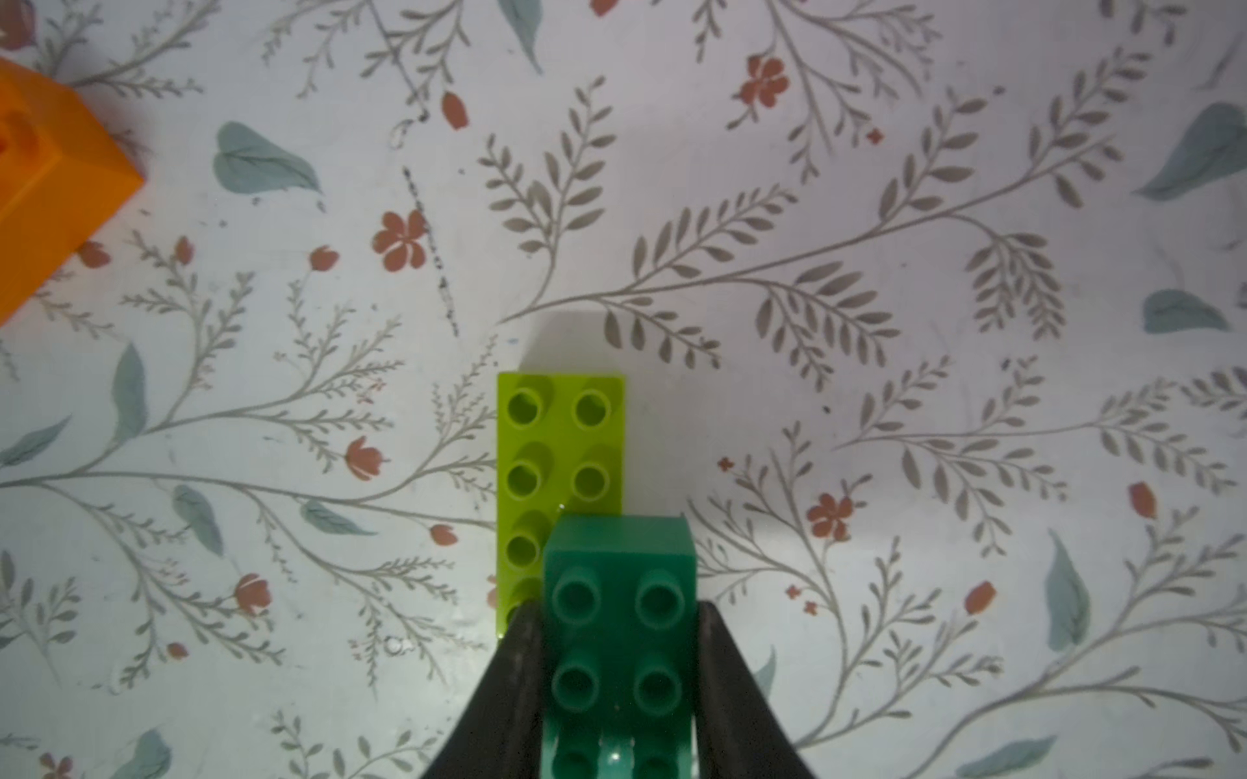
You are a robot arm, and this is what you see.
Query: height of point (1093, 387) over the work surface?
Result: 0.0 cm
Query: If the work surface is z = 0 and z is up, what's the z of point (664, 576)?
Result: 4.3 cm
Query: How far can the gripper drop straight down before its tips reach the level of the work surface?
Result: 3.4 cm
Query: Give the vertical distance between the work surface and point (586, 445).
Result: 2.1 cm
